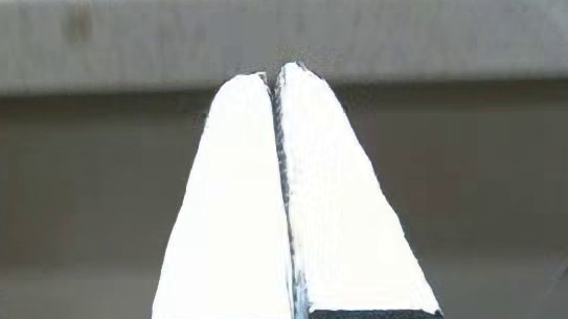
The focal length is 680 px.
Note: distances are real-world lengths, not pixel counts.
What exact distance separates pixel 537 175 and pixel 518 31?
0.326 ft

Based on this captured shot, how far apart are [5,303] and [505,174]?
230 millimetres

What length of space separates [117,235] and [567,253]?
0.213m

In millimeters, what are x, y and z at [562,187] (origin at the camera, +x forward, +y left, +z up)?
(294, -113, -11)

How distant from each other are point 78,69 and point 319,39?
2.71 inches

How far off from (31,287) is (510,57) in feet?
0.735

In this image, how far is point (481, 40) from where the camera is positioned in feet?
0.663

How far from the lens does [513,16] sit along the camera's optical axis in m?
0.198

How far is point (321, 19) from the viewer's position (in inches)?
7.48

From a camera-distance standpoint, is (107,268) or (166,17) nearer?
(166,17)

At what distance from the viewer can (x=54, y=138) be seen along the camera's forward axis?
223mm

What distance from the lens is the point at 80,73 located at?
0.189m

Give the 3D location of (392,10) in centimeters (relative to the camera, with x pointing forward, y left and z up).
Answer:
(19.1, -3.0, 4.1)

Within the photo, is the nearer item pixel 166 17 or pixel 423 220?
pixel 166 17

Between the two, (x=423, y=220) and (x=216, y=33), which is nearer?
(x=216, y=33)

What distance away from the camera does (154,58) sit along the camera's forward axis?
18.9 centimetres

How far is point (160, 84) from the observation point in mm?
196

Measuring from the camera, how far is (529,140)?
267 mm

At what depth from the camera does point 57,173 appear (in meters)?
0.238

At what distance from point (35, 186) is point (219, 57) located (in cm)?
9.8

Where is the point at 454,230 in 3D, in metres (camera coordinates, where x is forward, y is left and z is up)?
(0.315, -0.075, -0.031)
